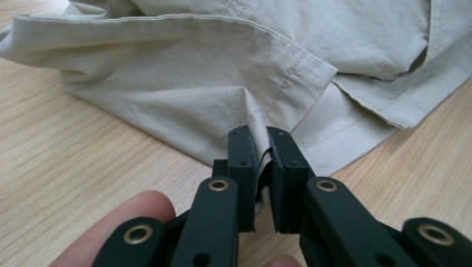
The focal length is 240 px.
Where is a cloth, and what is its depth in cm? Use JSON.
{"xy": [236, 75], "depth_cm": 10.7}
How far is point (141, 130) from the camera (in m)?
0.112
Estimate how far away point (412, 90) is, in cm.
13.4
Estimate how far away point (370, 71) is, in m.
0.129
